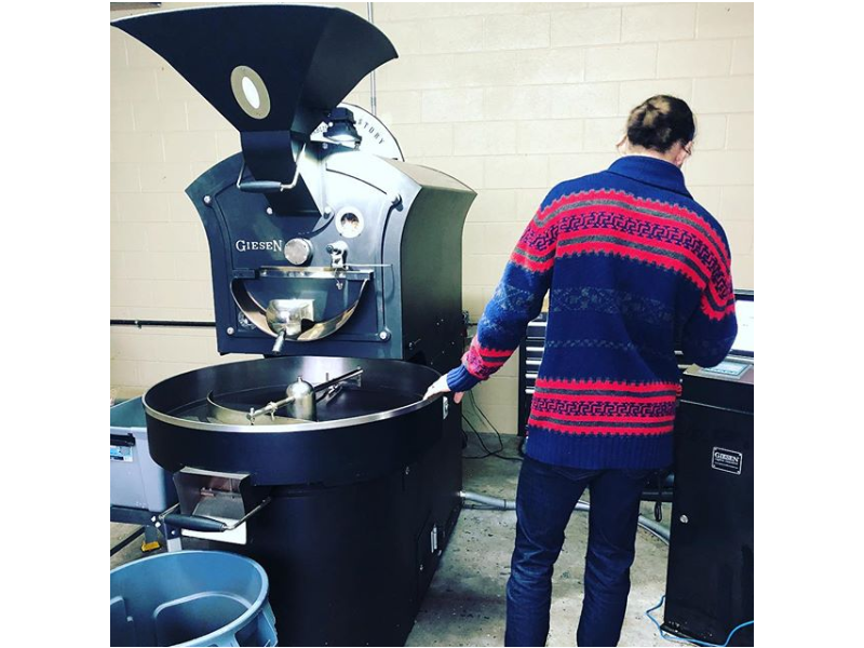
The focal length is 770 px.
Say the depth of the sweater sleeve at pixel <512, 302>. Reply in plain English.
It's roughly 1.82 m from the lens.
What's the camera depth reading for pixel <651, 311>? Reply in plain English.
1.76 m or so.
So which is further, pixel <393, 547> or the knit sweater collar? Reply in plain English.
Pixel <393, 547> is the farther one.
